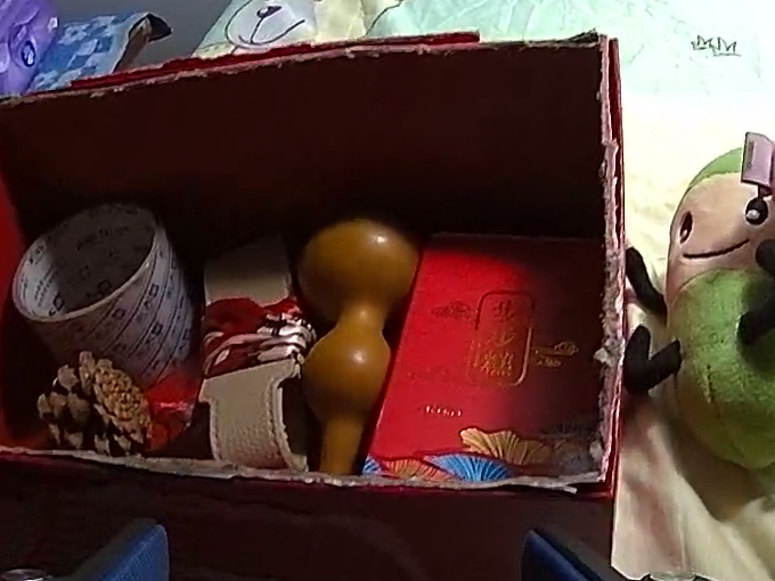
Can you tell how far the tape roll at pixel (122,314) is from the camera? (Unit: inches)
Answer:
14.5
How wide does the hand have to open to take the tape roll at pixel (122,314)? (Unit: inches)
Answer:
2.9
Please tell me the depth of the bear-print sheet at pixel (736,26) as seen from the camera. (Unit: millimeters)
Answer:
495
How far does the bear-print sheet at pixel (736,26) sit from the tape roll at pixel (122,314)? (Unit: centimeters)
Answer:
42.3
